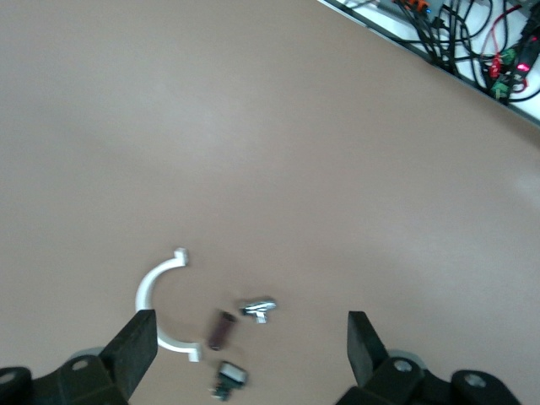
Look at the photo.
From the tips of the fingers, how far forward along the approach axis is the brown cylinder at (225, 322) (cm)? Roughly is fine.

~39 cm.

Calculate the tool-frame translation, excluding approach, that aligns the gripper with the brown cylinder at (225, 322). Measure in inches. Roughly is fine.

Left 3 in / down 7 in.

